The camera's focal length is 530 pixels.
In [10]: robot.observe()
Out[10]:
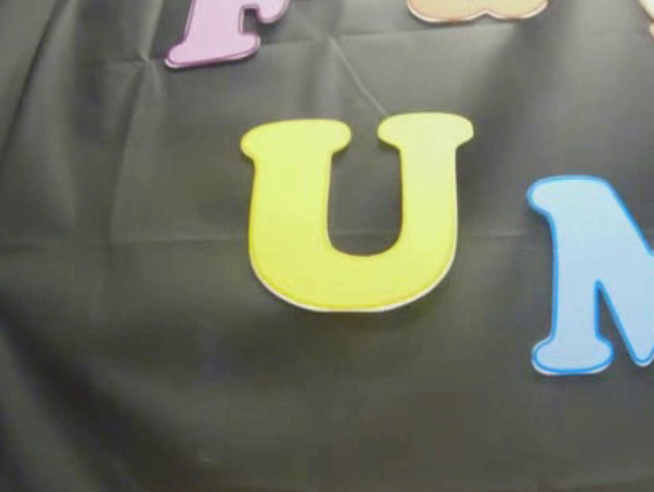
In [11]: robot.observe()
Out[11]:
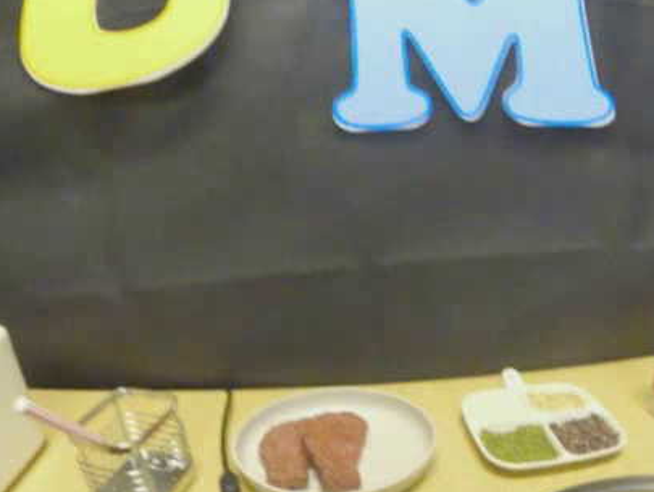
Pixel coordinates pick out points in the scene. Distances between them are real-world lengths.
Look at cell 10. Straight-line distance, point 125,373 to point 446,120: 0.670 m.
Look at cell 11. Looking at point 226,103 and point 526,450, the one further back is point 226,103.
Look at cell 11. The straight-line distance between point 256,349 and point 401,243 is 0.238 m.
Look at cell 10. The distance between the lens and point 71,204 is 0.829 m.
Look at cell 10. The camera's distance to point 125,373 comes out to 0.740 m.
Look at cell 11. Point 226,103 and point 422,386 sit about 0.471 m from each other.
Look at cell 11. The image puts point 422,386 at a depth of 0.632 m.
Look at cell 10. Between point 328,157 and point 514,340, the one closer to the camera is point 514,340.
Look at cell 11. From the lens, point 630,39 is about 0.575 m away.
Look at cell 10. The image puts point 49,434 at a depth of 0.736 m.
